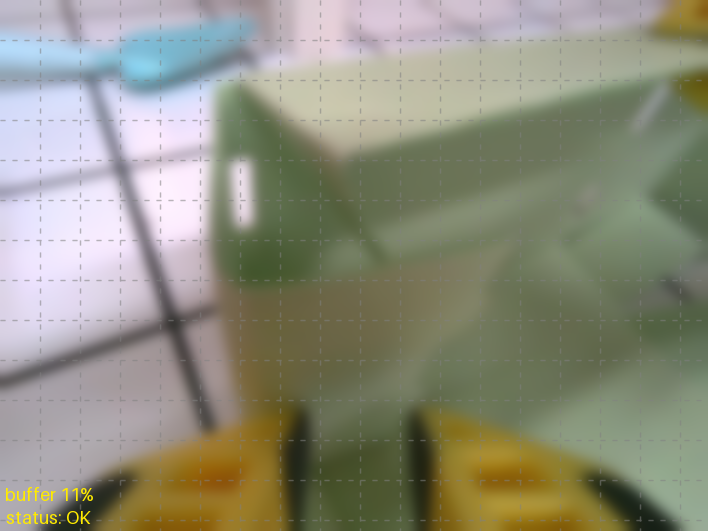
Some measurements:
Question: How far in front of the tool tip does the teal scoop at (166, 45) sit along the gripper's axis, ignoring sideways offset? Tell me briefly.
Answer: Estimated 25 cm.

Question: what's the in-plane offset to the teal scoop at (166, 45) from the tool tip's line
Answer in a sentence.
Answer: Shift it 12 cm left and 8 cm up.

